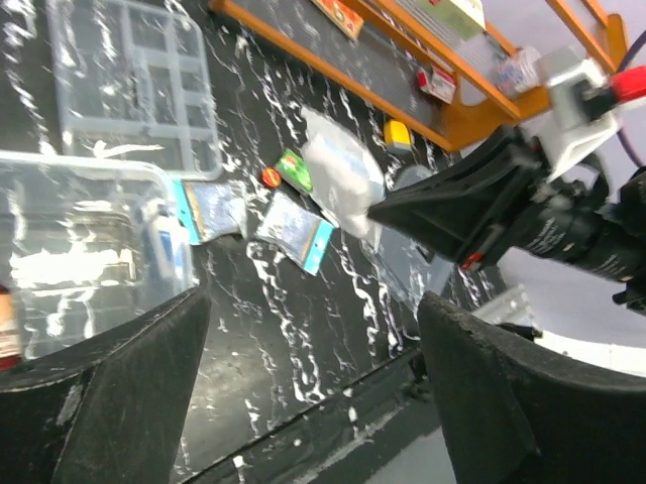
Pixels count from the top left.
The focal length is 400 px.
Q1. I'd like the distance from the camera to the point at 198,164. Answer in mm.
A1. 458 mm.

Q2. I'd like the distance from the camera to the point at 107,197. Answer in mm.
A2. 400 mm.

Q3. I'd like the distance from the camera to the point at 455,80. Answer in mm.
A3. 785 mm.

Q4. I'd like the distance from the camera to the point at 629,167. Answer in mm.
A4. 640 mm.

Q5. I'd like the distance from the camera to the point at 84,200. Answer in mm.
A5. 387 mm.

